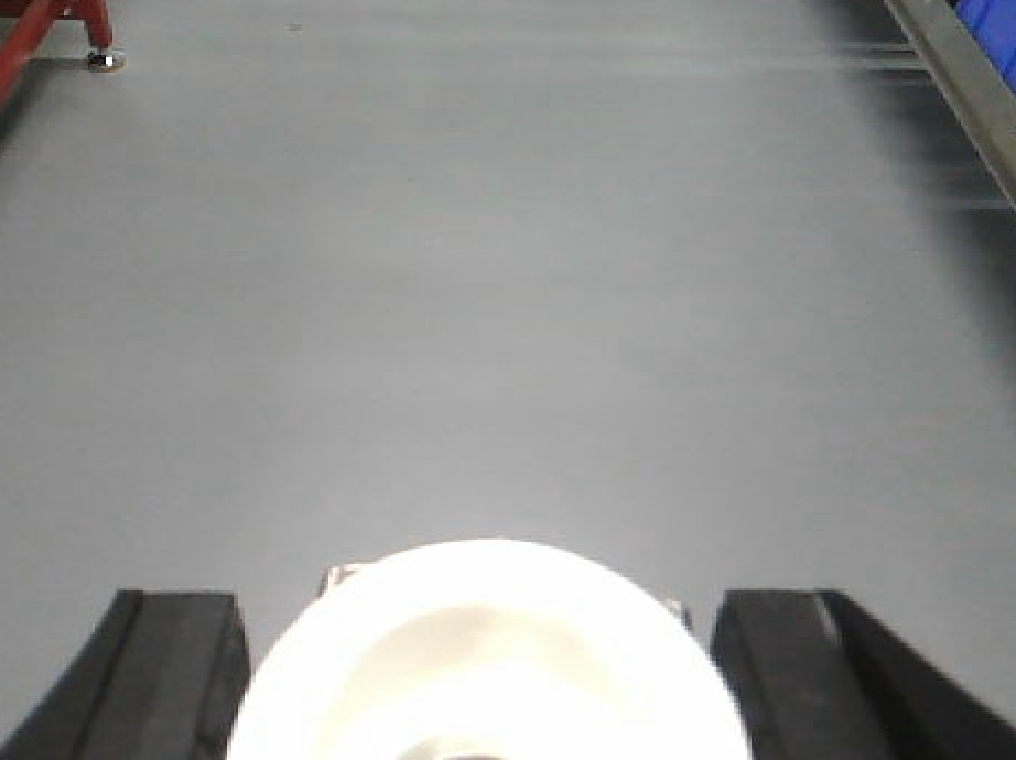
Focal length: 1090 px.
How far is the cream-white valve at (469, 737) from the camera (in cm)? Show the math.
Actual size: about 4.8 cm
Edges: (232, 737), (746, 737)
Apparent size = 746 - 232 = 514 px
Distance = focal length * actual size / apparent size = 1090 * 4.8 / 514 = 10.2 cm
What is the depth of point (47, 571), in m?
1.380
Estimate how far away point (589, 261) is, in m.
1.841
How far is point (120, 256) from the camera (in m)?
1.810
